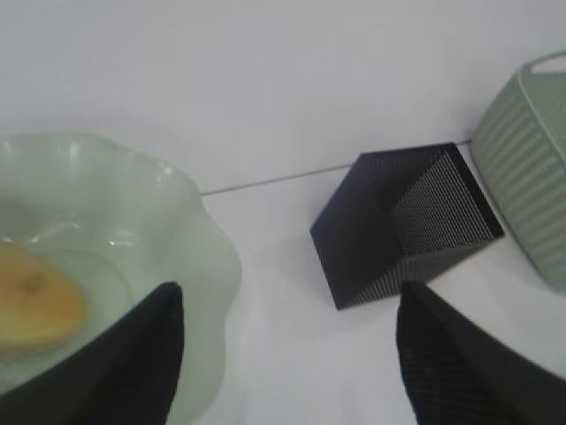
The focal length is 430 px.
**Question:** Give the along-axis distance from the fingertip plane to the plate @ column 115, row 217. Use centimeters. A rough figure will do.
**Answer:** 18 cm

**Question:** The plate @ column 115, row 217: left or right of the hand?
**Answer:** left

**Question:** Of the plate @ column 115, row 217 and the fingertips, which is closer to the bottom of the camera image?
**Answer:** the fingertips

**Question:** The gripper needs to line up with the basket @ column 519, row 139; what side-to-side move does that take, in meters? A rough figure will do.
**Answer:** right by 0.19 m

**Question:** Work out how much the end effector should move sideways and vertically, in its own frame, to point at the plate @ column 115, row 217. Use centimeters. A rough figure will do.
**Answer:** left by 12 cm; down by 5 cm

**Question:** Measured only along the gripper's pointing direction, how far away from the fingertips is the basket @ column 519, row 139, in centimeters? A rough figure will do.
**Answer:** 26 cm

